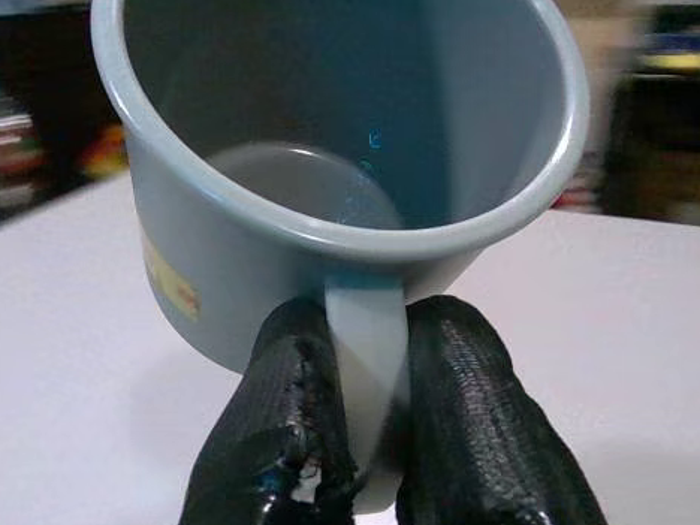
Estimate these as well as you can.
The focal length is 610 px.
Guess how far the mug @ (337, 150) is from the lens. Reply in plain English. In this image, the depth of the mug @ (337, 150) is roughly 171 mm.
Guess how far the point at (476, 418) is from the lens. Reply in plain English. In this image, the depth of the point at (476, 418) is roughly 65 mm.
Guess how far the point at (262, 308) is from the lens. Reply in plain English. In this image, the depth of the point at (262, 308) is roughly 103 mm.
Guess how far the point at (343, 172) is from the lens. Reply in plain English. In this image, the depth of the point at (343, 172) is roughly 172 mm.
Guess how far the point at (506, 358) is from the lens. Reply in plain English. In this image, the depth of the point at (506, 358) is roughly 76 mm.
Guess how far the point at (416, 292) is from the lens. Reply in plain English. In this image, the depth of the point at (416, 292) is roughly 96 mm.
